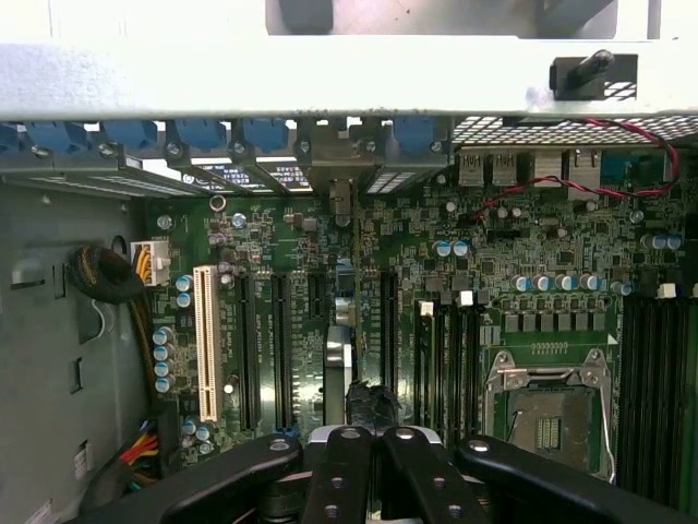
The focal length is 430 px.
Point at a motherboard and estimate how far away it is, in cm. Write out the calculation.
Location: (481, 313)
Endpoints: (153, 306), (623, 325)
Size in pixels = sqrt((623 - 153)^2 + (325 - 306)^2) = 470 px
Physical size: about 27.4 cm
Distance = focal length * physical size / size in pixels = 430 * 27.4 / 470 = 25.1 cm
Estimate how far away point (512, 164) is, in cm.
22.7
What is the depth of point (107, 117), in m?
0.093
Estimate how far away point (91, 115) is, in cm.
9.2
